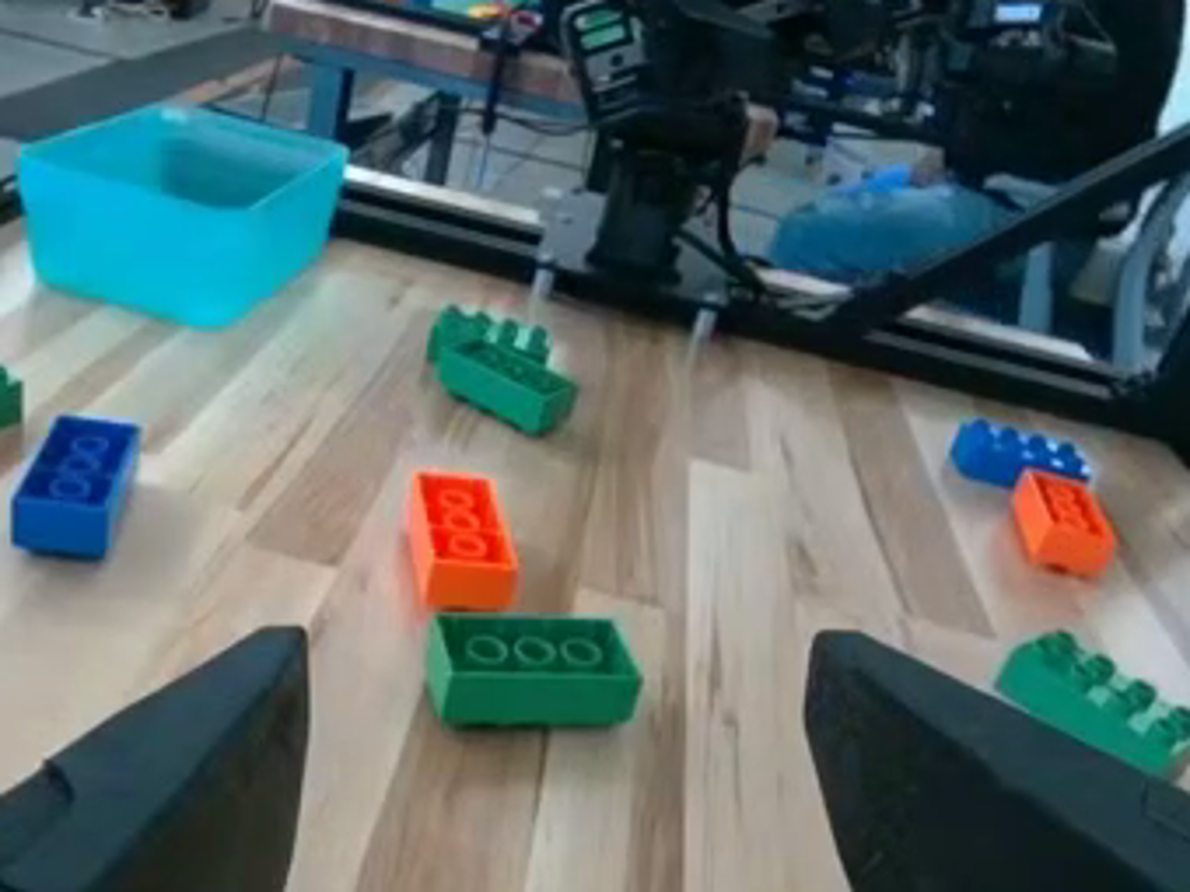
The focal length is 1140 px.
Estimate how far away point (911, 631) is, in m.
0.466
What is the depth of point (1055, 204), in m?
0.681
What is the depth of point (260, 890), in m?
0.088
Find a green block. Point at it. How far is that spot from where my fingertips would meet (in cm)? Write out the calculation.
Where the fingertips would meet: at (582, 687), depth ~ 11.0 cm
Green block: at (537, 669), depth ~ 35.9 cm
Forward = object depth - fingertip depth = 35.9 - 11.0 = 24.9 cm
Right of the fingertips ~ 0.9 cm
Down from the fingertips ~ 3.8 cm
Total distance = sqrt(forward**2 + right**2 + down**2) = sqrt(24.9**2 + 0.9**2 + 3.8**2) = 25.2 cm
